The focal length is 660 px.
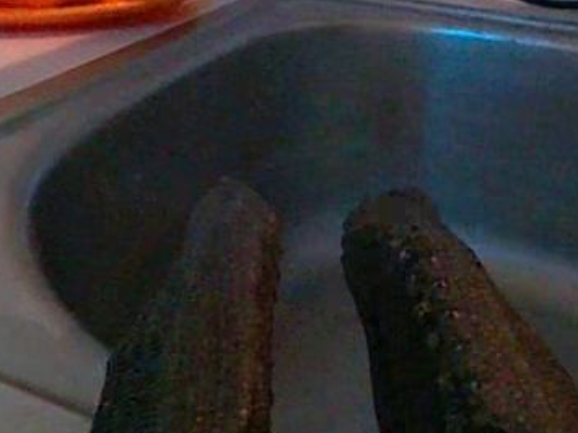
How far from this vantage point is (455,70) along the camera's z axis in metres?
0.407

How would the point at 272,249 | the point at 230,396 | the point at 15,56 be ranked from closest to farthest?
the point at 230,396 → the point at 272,249 → the point at 15,56

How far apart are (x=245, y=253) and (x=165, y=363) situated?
0.019 m

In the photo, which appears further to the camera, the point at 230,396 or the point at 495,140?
the point at 495,140

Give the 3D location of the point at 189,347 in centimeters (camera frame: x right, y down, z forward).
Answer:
(-1.0, 1.3, 6.6)

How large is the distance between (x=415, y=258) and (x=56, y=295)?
0.107 m

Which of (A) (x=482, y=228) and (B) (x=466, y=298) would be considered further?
(A) (x=482, y=228)

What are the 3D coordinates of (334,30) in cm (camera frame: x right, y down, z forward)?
(2.8, -11.6, 39.8)

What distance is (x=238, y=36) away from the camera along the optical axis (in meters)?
0.358

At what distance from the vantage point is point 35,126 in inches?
9.03

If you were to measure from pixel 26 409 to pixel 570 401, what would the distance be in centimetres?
9.3

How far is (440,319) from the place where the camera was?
0.070 m

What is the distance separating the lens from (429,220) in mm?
87

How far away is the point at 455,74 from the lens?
408 millimetres

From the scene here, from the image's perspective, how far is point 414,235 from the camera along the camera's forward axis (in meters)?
0.082

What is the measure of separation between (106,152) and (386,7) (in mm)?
248

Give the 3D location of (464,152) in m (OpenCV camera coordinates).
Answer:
(0.114, -0.042, 0.423)

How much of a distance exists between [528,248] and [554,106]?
0.095m

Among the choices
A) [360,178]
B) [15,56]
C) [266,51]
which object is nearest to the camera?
[15,56]

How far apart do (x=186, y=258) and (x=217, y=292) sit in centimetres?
1.3

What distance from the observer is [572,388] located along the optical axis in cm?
6.6

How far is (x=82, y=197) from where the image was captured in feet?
0.755
